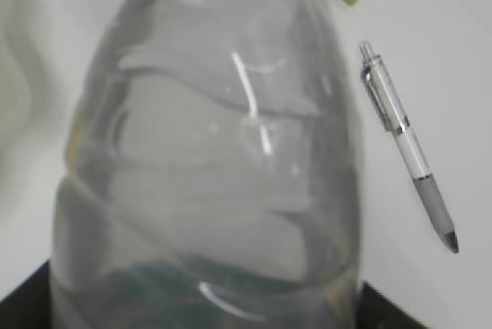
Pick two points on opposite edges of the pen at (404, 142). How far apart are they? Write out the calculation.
Real span ≈ 15.0 cm
Endpoints: (361, 44), (452, 252)
Apparent span = √((452 − 361)² + (252 − 44)²) = 227 px
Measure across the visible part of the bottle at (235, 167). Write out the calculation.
Real span ≈ 19.2 cm
Endpoints: (68, 167), (356, 167)
Apparent span = 356 − 68 = 288 px
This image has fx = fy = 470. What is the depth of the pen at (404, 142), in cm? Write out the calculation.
Distance from the camera = focal length × real span / apparent span = 470 × 15.0 / 227 = 31.1 cm
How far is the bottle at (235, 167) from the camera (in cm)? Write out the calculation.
Distance from the camera = focal length × real span / apparent span = 470 × 19.2 / 288 = 31.3 cm
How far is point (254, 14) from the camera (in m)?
0.324
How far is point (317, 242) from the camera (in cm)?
31.3
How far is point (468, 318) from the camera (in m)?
0.323
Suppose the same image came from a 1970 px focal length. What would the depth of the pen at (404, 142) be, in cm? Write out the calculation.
Distance from the camera = focal length × real span / apparent span = 1970 × 15.0 / 227 = 130.2 cm
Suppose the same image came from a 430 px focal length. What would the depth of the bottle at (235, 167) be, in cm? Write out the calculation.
Distance from the camera = focal length × real span / apparent span = 430 × 19.2 / 288 = 28.7 cm
